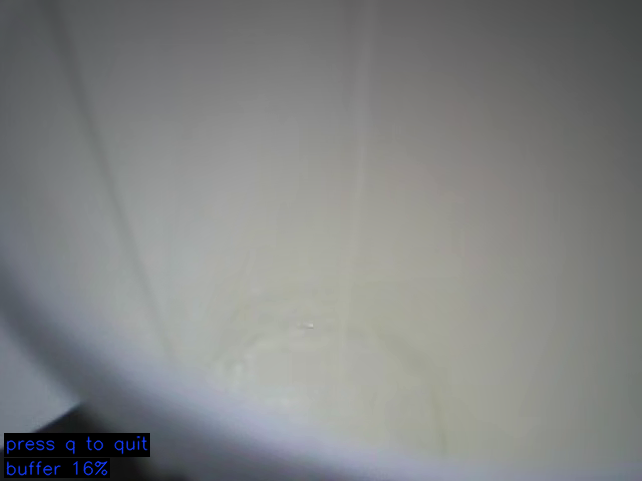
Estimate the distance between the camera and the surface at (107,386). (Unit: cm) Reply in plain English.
From the look of it, the surface at (107,386) is 13.0 cm from the camera.
